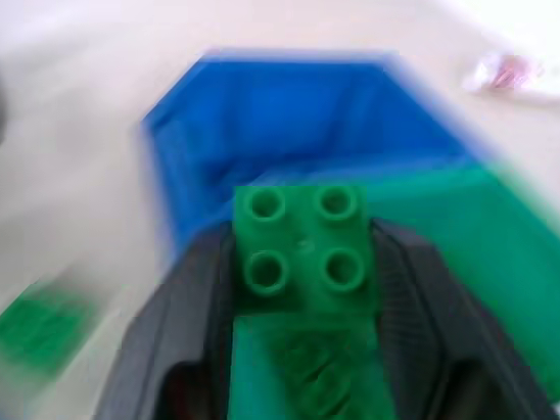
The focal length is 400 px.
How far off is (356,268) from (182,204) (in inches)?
5.50

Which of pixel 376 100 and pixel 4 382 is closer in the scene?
pixel 4 382

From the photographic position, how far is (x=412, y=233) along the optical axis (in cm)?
8.1

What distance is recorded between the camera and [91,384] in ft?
0.61

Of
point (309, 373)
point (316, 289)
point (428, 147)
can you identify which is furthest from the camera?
point (428, 147)

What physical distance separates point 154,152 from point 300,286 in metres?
0.18

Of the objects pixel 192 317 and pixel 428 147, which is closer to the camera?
pixel 192 317

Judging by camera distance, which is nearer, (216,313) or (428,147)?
(216,313)

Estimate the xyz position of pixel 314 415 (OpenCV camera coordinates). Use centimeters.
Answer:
(1.4, 8.4, 16.6)

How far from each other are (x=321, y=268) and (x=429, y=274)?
0.02 meters

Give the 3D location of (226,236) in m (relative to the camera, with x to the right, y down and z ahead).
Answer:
(-0.011, 0.005, 0.081)

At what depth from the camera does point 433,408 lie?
0.201 ft

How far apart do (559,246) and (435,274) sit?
0.593ft

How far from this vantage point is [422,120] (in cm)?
27.0

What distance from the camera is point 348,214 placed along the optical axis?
0.09 metres

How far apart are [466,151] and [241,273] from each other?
0.672 ft

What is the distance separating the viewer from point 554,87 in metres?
0.50

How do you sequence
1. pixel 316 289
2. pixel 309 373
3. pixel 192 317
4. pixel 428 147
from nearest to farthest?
pixel 192 317 < pixel 316 289 < pixel 309 373 < pixel 428 147

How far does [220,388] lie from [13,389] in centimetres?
16.4

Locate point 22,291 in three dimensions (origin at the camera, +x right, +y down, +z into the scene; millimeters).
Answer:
(-135, 43, 210)

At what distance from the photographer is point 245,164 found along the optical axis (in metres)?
0.30

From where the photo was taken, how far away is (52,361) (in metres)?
0.19

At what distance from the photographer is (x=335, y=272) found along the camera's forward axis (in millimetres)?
84
